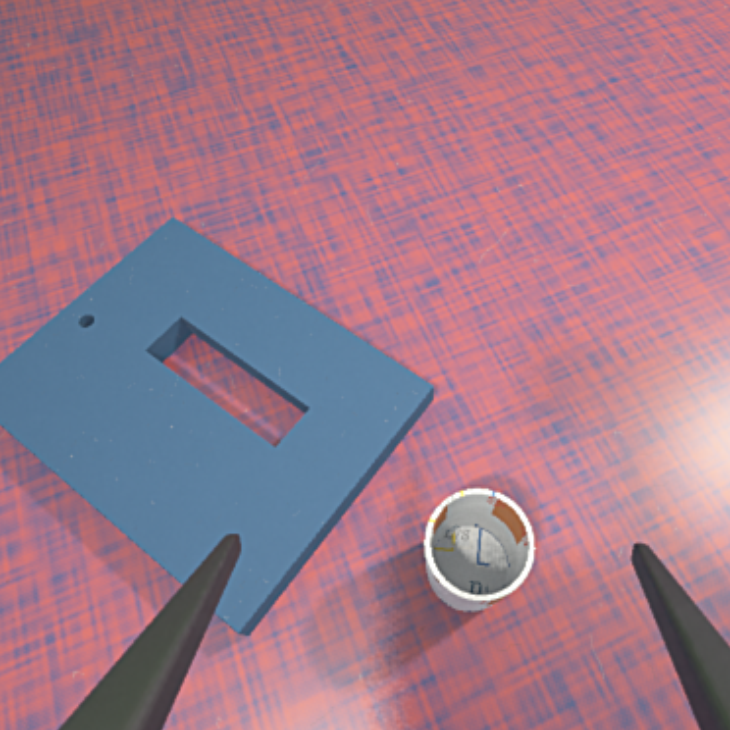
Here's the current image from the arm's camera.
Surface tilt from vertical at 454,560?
90 deg.
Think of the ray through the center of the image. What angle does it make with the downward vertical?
28 deg.
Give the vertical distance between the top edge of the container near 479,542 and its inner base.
0.055 m.
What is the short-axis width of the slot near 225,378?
0.025 m.
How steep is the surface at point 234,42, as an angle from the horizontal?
0 deg.
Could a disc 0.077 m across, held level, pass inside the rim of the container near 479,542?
No.
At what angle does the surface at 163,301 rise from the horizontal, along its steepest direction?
0 deg.
